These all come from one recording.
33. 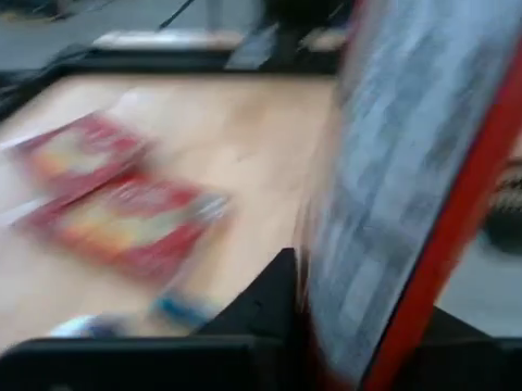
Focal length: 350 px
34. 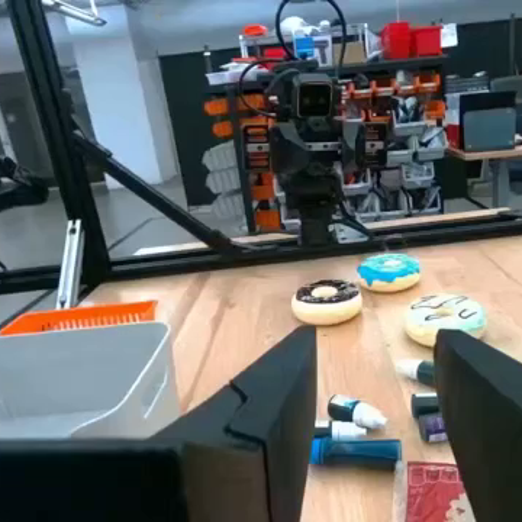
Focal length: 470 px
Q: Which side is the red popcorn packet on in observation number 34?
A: Right.
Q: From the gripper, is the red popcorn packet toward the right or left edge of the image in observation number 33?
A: Left.
